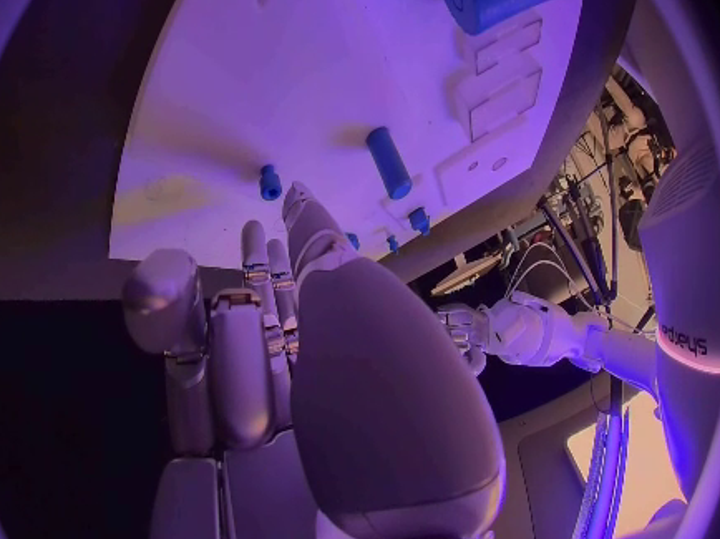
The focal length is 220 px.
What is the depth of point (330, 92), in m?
0.107
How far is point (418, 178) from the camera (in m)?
0.210
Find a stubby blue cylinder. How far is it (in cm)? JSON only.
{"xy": [385, 155], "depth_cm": 12.6}
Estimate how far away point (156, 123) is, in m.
0.078
